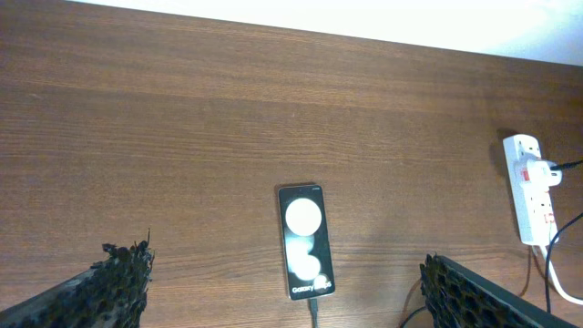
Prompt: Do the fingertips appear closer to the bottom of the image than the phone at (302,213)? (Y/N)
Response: Y

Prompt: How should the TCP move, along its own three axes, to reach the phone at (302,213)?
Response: 1.7 cm to the right, 19.8 cm down, 30.8 cm forward

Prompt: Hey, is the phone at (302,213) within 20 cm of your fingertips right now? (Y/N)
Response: N

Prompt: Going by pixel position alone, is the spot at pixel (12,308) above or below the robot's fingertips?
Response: below

